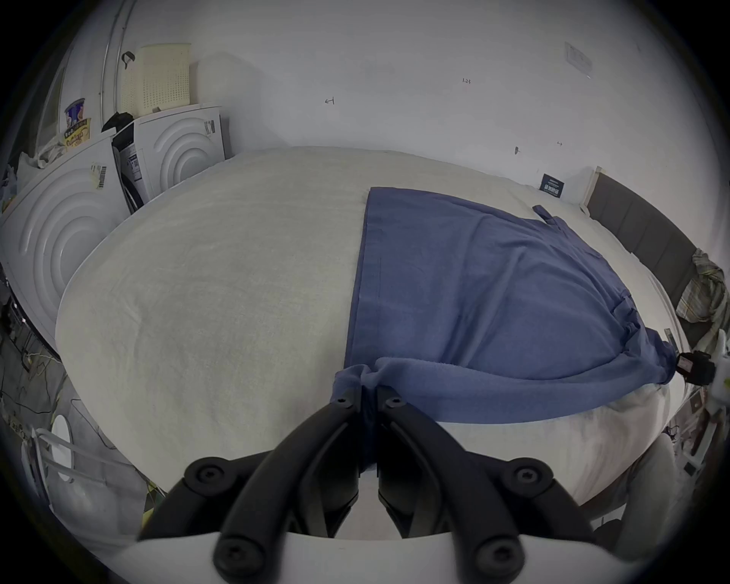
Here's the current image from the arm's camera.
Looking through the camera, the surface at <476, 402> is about 0.120 metres away.
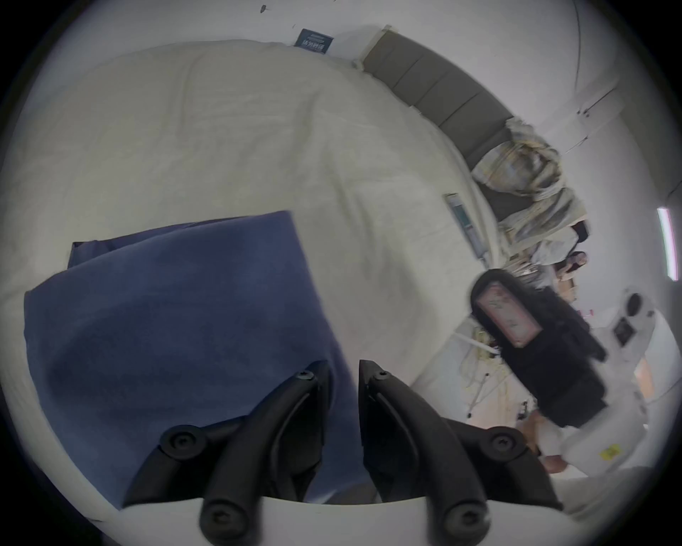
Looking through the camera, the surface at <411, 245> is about 0.260 metres away.
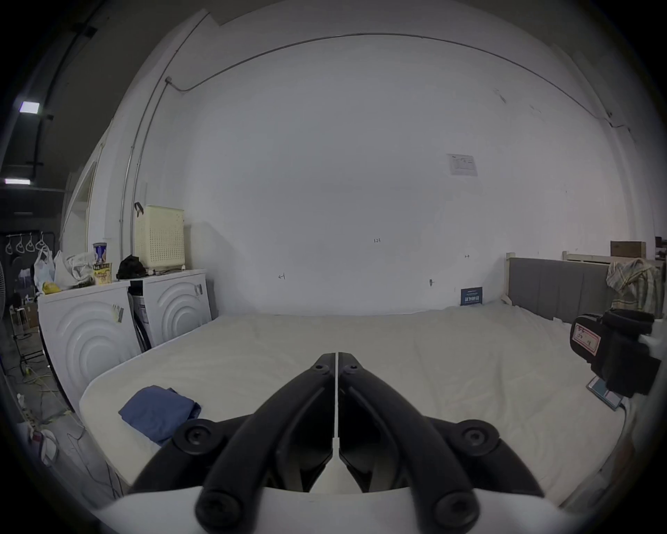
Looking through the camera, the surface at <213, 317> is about 1.434 metres away.
